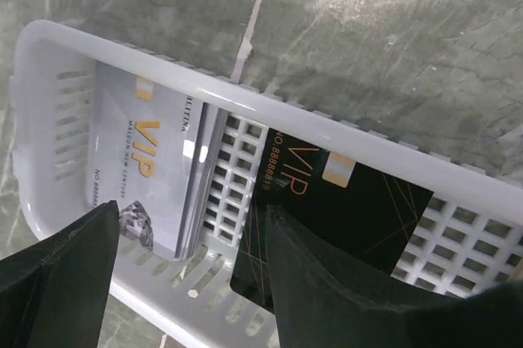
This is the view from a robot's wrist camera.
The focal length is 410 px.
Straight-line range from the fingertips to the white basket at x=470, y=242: 95 millimeters.
